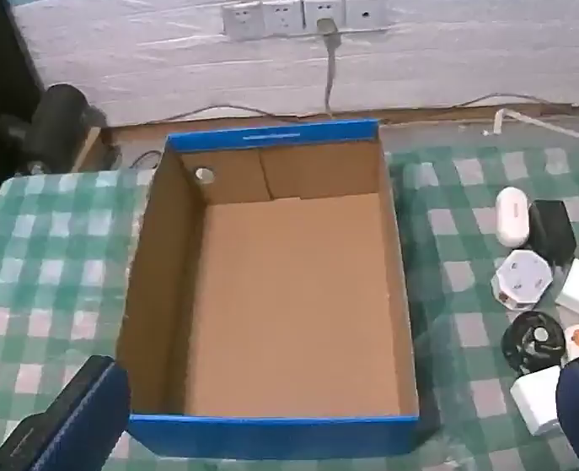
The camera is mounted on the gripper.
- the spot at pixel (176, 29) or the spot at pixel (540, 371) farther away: the spot at pixel (176, 29)
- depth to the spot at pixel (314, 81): 1.178 m
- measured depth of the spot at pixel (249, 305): 0.541 m
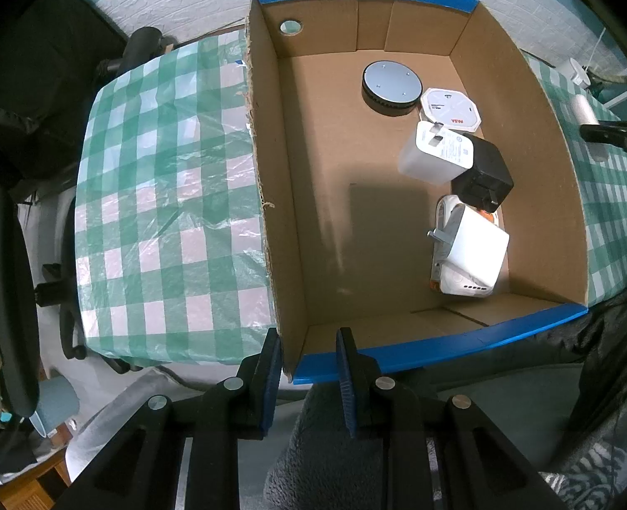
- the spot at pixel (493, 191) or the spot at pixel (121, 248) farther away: the spot at pixel (121, 248)
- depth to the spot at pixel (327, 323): 0.224 m
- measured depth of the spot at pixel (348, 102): 0.232 m
